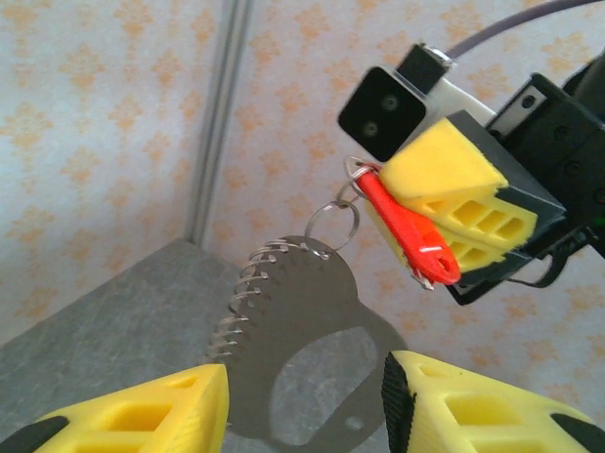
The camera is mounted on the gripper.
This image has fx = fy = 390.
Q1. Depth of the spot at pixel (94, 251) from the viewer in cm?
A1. About 58.3 centimetres.

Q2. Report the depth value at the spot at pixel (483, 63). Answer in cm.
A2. Roughly 54.9 centimetres from the viewpoint.

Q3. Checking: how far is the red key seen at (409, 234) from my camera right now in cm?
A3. 11.8 centimetres, roughly.

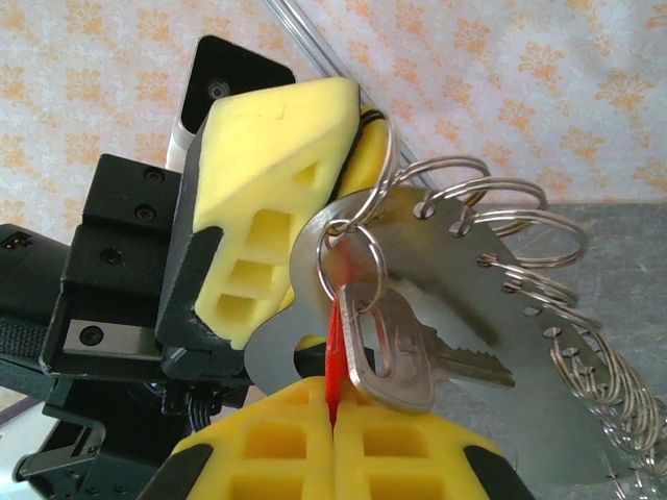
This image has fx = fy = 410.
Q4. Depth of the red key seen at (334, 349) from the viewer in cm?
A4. About 7.9 centimetres.

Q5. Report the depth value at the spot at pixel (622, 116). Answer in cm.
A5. Roughly 46.0 centimetres from the viewpoint.

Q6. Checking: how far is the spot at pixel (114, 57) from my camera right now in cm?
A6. 61.0 centimetres, roughly.

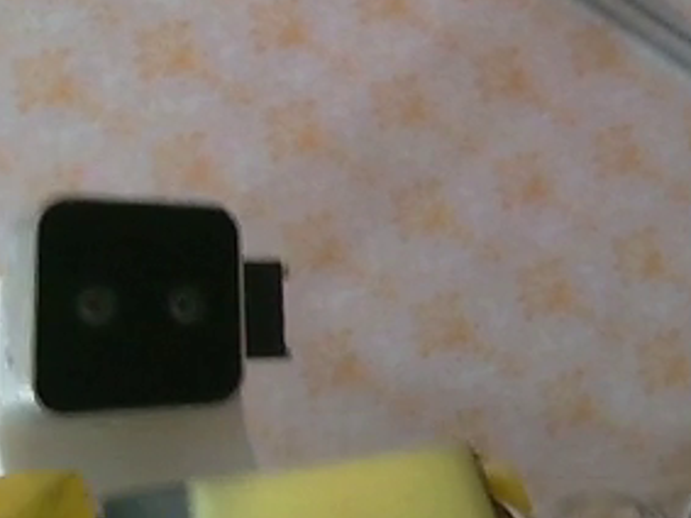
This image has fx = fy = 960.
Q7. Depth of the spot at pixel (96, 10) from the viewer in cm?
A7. About 77.7 centimetres.

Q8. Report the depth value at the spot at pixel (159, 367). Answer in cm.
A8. Roughly 19.6 centimetres from the viewpoint.

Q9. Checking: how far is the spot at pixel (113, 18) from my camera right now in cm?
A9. 77.9 centimetres, roughly.

